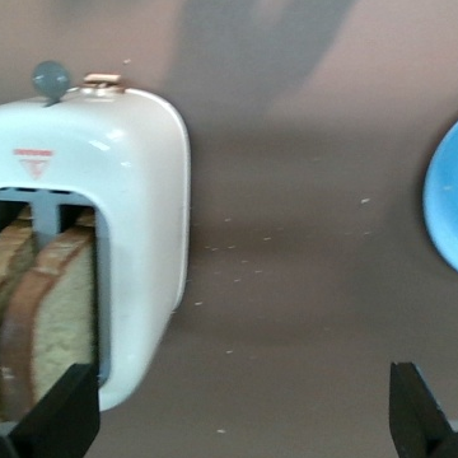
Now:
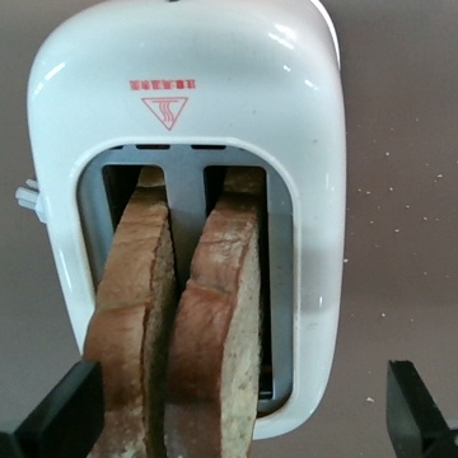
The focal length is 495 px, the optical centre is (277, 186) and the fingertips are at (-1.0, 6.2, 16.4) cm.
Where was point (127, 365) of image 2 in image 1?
out of view
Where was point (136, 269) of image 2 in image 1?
[0, 259]
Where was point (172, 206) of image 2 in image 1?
[37, 230]
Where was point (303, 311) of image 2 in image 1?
[117, 305]
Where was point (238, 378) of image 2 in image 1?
[58, 336]
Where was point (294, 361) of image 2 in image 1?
[111, 344]
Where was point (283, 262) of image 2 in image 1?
[105, 270]
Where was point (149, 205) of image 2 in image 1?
[21, 227]
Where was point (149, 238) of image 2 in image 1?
[14, 244]
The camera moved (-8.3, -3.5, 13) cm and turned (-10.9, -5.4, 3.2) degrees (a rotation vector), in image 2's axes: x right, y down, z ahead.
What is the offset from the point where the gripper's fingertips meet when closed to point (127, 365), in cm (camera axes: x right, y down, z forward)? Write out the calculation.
In image 1: out of view, so can't triangulate
Estimated depth ≈ 15.4 cm
Right of the camera = (x - centre x) · depth / focal length = (127 - 277) · 15.4 / 495 = -4.7 cm
Down from the camera = (y - centre y) · depth / focal length = (365 - 186) · 15.4 / 495 = 5.6 cm
Offset = (right, down, depth) - fingertips = (-4.7, 5.6, 15.4) - (-1.0, 6.2, 16.4) = (-3.7, -0.6, -1.0) cm
Would closing now pinch that exact spot? maybe
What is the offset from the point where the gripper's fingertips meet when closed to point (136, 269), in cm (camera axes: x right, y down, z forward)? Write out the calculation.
In image 1: (0, 259)
Lens distortion: small
Corrected for the turn = (0, 259) rotated by (10.9, 5.4, -3.2) degrees = (63, 176)
Shift in y = 176 - 269 = -93 px
Pixels from centre = 176 - 186 = -10 px
Depth = (focal length · move down - pixels from centre · move ahead) / shift = (495 · (-3.5) - (-10) · 13) / (-93) = (-1732.5 - (-130)) / (-93) = -1602.5 / (-93) = 17.2 cm
Right of the camera = (x - centre x) · depth / focal length = (136 - 277) · 17.2 / 495 = -4.9 cm
Down from the camera = (y - centre y) · depth / focal length = (269 - 186) · 17.2 / 495 = 2.9 cm
Offset = (right, down, depth) - fingertips = (-4.9, 2.9, 17.2) - (-1.0, 6.2, 16.4) = (-3.9, -3.3, 0.8) cm
Would closing now pinch that exact spot? no
